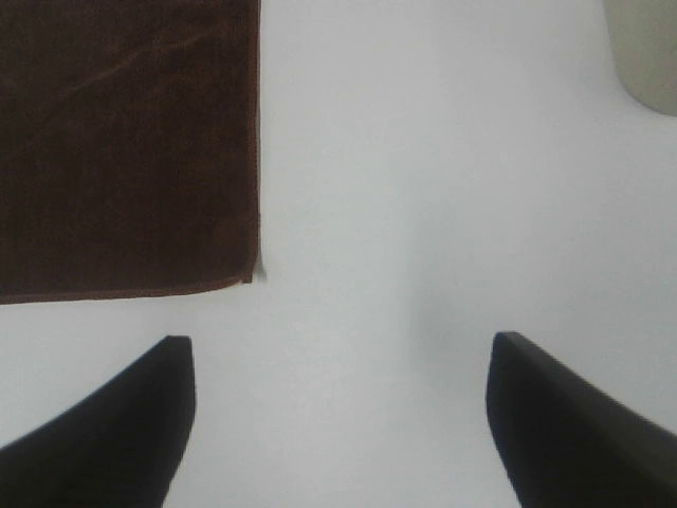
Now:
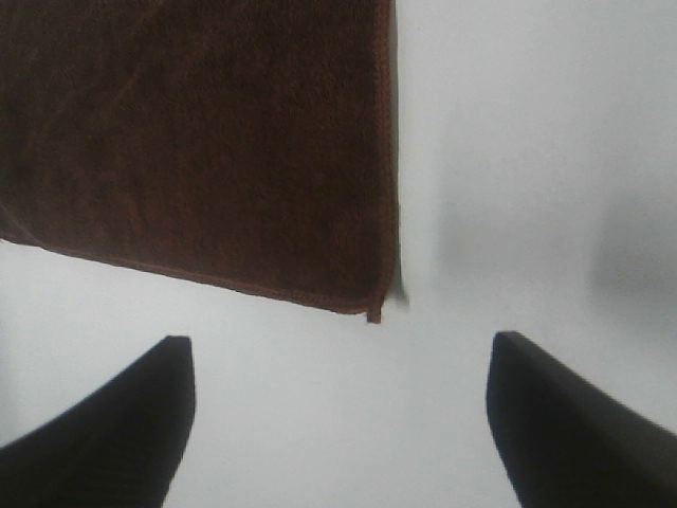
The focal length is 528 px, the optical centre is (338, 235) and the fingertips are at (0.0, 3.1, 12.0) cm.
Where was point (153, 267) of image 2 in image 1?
[24, 296]
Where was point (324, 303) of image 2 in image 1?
[202, 288]
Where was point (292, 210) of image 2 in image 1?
[177, 225]
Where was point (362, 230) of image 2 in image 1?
[236, 230]
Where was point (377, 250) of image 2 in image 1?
[246, 242]
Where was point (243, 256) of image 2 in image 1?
[127, 268]
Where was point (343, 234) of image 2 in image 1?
[220, 235]
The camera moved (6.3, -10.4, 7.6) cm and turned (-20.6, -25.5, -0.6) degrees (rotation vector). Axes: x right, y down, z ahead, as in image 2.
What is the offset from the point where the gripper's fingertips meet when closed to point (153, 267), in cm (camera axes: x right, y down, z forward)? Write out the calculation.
Match in image 1: (24, 296)
Lens distortion: small
With the camera's turn undone = (24, 296) rotated by (20.6, 25.5, 0.6) degrees = (288, 103)
Parallax in y = 103 − 267 = -164 px
Pixels from centre = 103 − 235 = -132 px
Depth = (focal length × move down − pixels from centre × move ahead) ÷ parallax = (528 × (-10.4) − (-132) × 7.6) ÷ (-164) = (-5491.2 − (-1003.2)) ÷ (-164) = -4488 ÷ (-164) = 27.4 cm
Right of the camera = (x − centre x) × depth ÷ focal length = (153 − 338) × 27.4 ÷ 528 = -9.6 cm
Down from the camera = (y − centre y) × depth ÷ focal length = (267 − 235) × 27.4 ÷ 528 = 1.7 cm
Offset = (right, down, depth) − fingertips = (-9.6, 1.7, 27.4) − (0.0, 3.1, 12.0) = (-9.6, -1.4, 15.4) cm
Between the fingers? no
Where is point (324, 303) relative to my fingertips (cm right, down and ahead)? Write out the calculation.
Match in image 1: (202, 288)
Lens distortion: small
With the camera's turn undone = (202, 288) rotated by (20.6, 25.5, 0.6) degrees = (444, 92)
Parallax in y = 92 − 303 = -211 px
Pixels from centre = 92 − 235 = -143 px
Depth = (focal length × move down − pixels from centre × move ahead) ÷ parallax = (528 × (-10.4) − (-143) × 7.6) ÷ (-211) = (-5491.2 − (-1086.8)) ÷ (-211) = -4404.4 ÷ (-211) = 20.9 cm
Right of the camera = (x − centre x) × depth ÷ focal length = (324 − 338) × 20.9 ÷ 528 = -0.6 cm
Down from the camera = (y − centre y) × depth ÷ focal length = (303 − 235) × 20.9 ÷ 528 = 2.7 cm
Offset = (right, down, depth) − fingertips = (-0.6, 2.7, 20.9) − (0.0, 3.1, 12.0) = (-0.6, -0.4, 8.9) cm
Between the fingers? no
